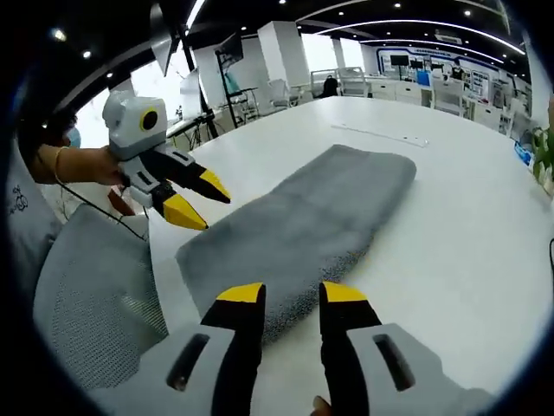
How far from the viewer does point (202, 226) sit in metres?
0.17

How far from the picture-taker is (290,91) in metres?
3.43

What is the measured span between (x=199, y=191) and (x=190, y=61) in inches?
37.62

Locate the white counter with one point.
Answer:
(467,225)

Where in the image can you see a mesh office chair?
[95,295]

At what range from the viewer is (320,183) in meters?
0.27

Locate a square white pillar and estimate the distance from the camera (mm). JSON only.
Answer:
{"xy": [286, 52], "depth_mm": 3445}

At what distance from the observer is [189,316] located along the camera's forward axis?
0.517 ft

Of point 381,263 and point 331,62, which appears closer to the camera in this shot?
point 381,263

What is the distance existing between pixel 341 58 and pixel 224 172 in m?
6.72

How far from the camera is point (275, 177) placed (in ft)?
1.14

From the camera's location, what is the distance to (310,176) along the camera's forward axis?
0.947ft

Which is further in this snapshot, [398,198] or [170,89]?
[170,89]

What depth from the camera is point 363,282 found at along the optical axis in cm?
15.7

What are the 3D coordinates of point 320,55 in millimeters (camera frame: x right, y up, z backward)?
(1091, 4653, -4362)

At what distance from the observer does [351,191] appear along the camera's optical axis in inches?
9.28

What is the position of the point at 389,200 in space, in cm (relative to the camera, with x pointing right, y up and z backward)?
(13.2, 0.2, -20.7)

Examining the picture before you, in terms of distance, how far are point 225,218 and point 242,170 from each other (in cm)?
18.7

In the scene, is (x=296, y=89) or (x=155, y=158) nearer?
(x=155, y=158)

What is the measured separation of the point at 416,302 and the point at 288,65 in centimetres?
498.5
